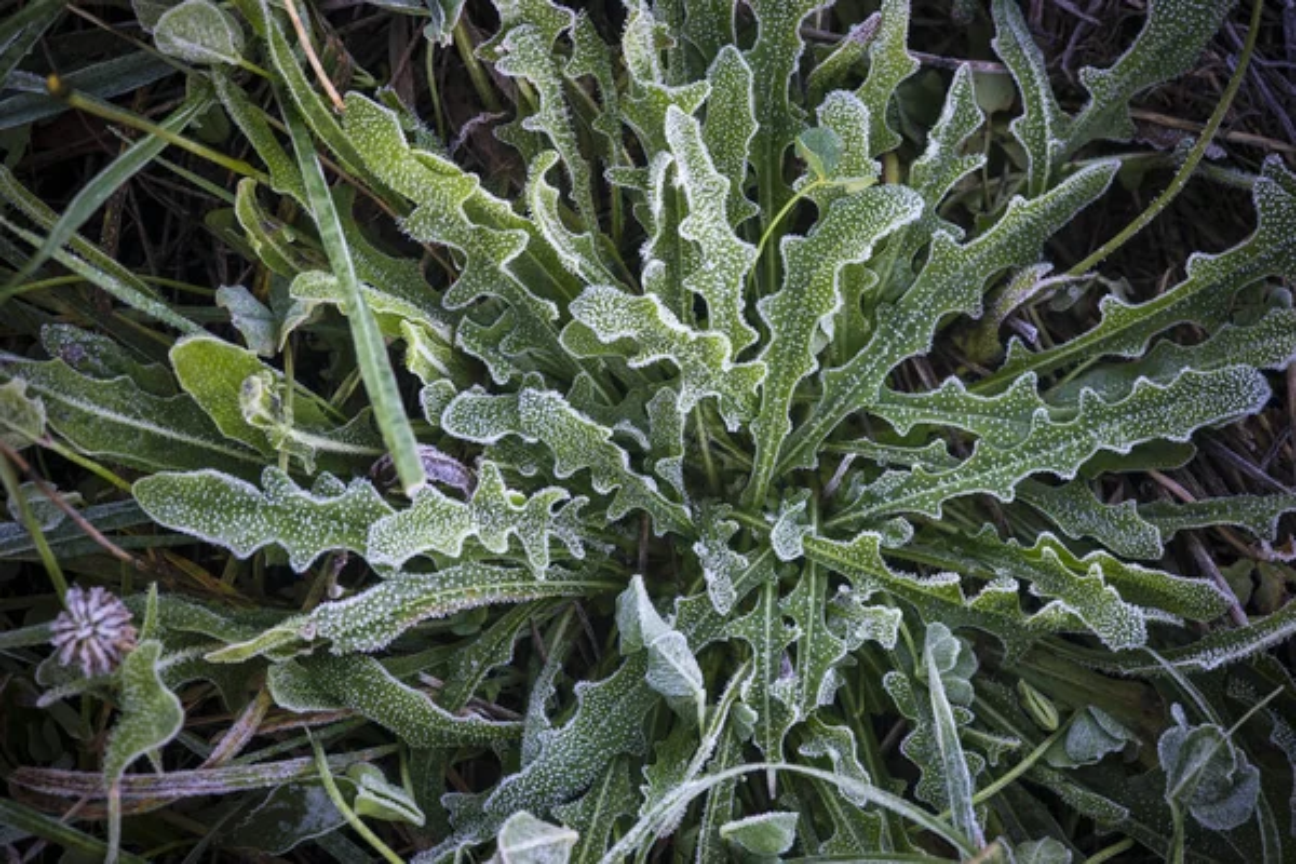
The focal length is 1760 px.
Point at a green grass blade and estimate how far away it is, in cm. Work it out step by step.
Pixel: (361, 318)
Edges: (288, 111), (413, 491)
Apparent size = √((413 - 288)² + (491 - 111)²) = 400 px
Actual size ≈ 7.5 cm
Distance = focal length · actual size / apparent size = 1760 · 7.5 / 400 = 33.0 cm
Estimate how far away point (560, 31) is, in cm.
39.7
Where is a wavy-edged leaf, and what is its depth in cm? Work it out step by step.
Pixel: (1072, 441)
Edges: (847, 510), (1262, 381)
Apparent size = √((1262 - 847)² + (510 - 381)²) = 435 px
Actual size ≈ 9.7 cm
Distance = focal length · actual size / apparent size = 1760 · 9.7 / 435 = 39.2 cm
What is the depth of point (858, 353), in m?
0.411
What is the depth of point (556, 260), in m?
0.405
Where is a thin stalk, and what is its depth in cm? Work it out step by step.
Pixel: (150, 128)
Edges: (48, 85), (268, 180)
Apparent size = √((268 - 48)² + (180 - 85)²) = 240 px
Actual size ≈ 5.0 cm
Distance = focal length · actual size / apparent size = 1760 · 5.0 / 240 = 36.7 cm
